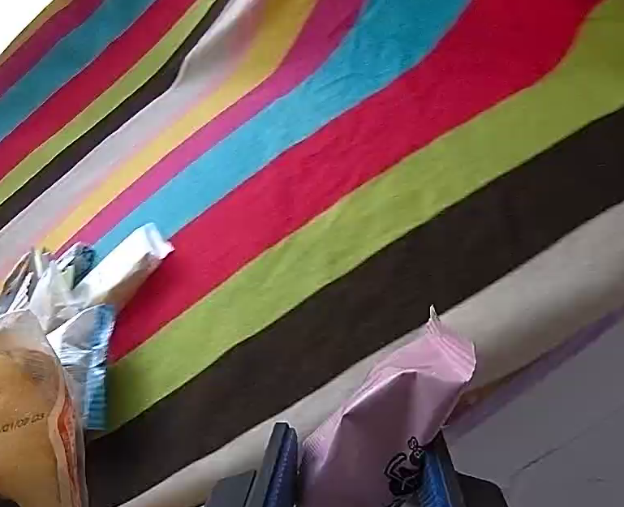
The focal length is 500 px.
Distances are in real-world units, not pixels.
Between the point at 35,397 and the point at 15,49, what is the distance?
64.3 cm

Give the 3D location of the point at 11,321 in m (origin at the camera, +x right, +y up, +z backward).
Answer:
(-0.105, -0.020, -0.150)

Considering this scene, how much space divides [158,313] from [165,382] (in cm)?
4.9

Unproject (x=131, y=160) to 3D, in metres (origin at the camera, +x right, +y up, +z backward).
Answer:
(-0.164, 0.087, -0.429)

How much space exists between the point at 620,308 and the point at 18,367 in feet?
0.68

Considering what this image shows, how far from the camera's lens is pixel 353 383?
0.18 meters

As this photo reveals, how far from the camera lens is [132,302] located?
29.5cm

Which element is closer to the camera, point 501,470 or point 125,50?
point 501,470

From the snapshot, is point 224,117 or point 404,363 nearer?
point 404,363

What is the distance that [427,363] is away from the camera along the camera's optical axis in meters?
0.10

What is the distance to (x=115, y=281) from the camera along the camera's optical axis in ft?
0.95

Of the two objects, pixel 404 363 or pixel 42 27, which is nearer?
pixel 404 363

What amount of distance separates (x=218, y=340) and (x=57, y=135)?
0.45 meters

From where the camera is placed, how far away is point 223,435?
0.660 feet

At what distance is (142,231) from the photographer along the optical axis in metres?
0.31

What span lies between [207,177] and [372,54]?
0.13 metres

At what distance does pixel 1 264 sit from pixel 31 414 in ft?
1.45

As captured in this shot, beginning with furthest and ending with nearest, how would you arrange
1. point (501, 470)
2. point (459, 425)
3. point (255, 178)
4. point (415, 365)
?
point (255, 178) > point (501, 470) > point (459, 425) > point (415, 365)

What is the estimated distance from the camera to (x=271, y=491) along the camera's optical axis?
89mm

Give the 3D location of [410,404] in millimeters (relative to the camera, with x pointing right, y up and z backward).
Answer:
(21, -33, -103)

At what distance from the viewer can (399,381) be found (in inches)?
4.09

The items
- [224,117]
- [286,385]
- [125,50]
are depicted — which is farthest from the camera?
[125,50]

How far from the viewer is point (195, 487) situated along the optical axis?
0.19m
